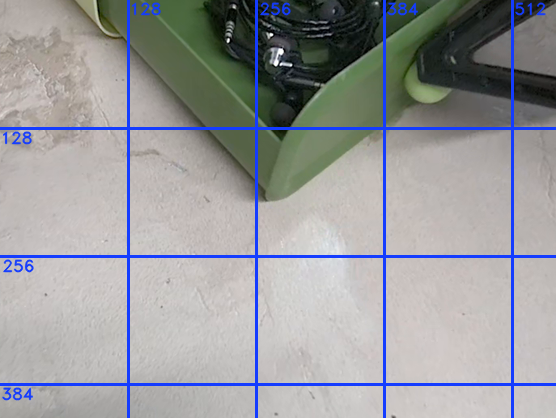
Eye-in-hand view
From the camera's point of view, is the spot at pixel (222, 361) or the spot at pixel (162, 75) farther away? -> The spot at pixel (162, 75) is deeper.
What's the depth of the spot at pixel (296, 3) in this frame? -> About 31.8 cm from the camera.
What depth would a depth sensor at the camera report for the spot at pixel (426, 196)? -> Estimated at 29.1 cm.
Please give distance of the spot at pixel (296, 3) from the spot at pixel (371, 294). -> 16.0 cm
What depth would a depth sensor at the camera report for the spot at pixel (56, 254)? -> The camera is 23.4 cm from the spot at pixel (56, 254).
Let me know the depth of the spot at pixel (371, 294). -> It's 25.5 cm away.
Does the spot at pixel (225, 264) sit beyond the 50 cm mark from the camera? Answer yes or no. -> no
